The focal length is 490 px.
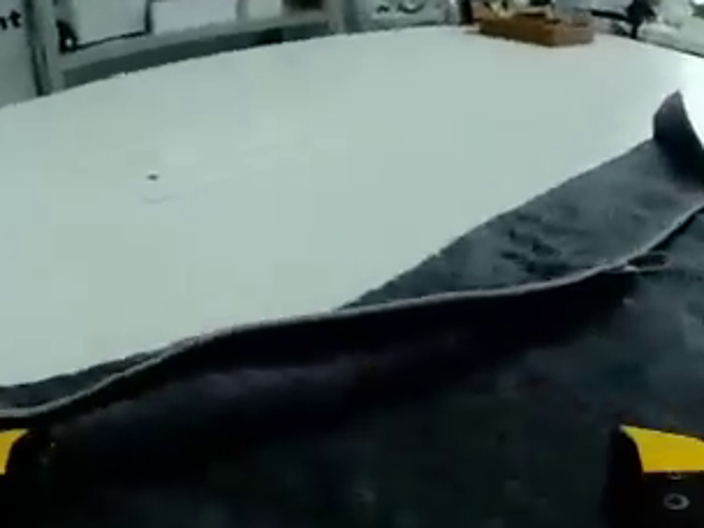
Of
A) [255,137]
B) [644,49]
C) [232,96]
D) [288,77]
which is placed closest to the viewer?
[255,137]

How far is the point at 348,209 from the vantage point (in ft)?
1.142

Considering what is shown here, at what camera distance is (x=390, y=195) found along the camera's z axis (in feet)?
1.206

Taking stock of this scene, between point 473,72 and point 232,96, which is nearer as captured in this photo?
point 232,96

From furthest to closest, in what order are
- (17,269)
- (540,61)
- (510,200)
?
(540,61) > (510,200) > (17,269)

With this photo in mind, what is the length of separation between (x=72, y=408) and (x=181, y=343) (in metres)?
0.052

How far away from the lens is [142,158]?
1.465 ft

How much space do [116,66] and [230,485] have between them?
8.208 feet

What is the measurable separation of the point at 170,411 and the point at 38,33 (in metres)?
2.543

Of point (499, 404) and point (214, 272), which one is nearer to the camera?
point (499, 404)

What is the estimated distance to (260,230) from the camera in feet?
1.062

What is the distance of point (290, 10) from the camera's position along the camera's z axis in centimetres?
261.6

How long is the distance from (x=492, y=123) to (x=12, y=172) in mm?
538

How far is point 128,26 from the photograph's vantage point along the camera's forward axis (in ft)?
6.339

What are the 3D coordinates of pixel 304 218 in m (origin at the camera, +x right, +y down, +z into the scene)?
(-0.033, -0.031, 0.338)

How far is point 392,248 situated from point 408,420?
5.27 inches

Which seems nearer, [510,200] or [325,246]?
[325,246]

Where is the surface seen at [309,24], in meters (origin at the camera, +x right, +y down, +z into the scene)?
(-0.239, -1.398, 2.636)

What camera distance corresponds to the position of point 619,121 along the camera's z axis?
55.5 cm

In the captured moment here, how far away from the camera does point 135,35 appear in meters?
1.947

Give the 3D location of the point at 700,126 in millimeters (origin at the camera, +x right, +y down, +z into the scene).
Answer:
(516, -187, 569)

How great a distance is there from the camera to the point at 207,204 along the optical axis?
1.177 feet

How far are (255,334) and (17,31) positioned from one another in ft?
8.402
